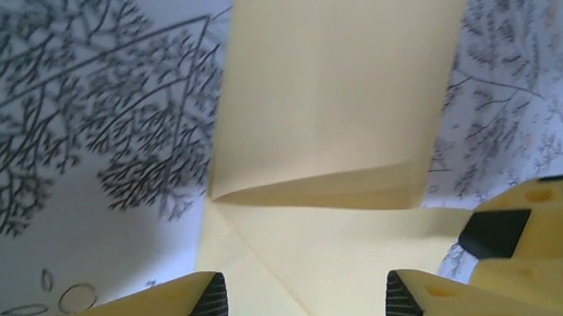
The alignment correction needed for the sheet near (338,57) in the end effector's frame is 1.0 cm to the right and 3.8 cm up.
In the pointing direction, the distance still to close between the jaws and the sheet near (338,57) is 5.2 cm.
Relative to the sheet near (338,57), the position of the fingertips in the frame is lower.
